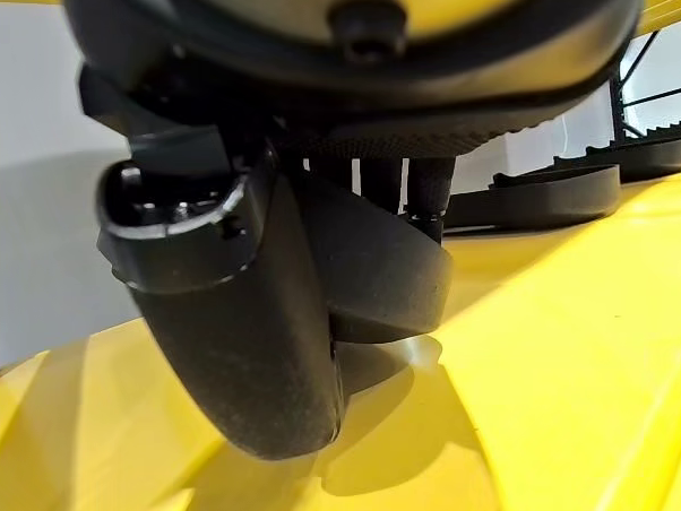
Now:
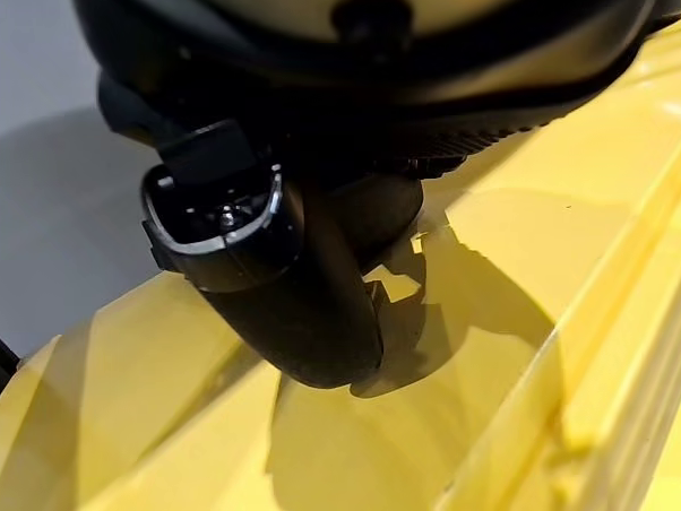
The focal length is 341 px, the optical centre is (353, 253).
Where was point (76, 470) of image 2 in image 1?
[67, 495]
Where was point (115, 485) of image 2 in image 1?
out of view
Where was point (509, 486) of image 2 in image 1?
out of view
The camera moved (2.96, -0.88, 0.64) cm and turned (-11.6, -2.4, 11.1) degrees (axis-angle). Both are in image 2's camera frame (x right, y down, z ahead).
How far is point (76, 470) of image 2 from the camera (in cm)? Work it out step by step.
Same point in image 1: (67, 495)
Lens distortion: small
Without the rotation = (67, 495) rotated by (11.6, 2.4, -11.1) degrees = (160, 438)
Shift in x = 160 − 76 = 84 px
Pixels from centre = 160 − 353 = -193 px
Depth = (focal length × move right − pixels from centre × move ahead) / shift = (341 × 2.96 − (-193) × 0.64) / 84 = (1009.36 − (-123.52)) / 84 = 1132.88 / 84 = 13.5 cm
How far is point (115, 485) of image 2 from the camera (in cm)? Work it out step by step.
Same point in image 1: out of view, so can't triangulate
Depth by eye ≈ 12.1 cm
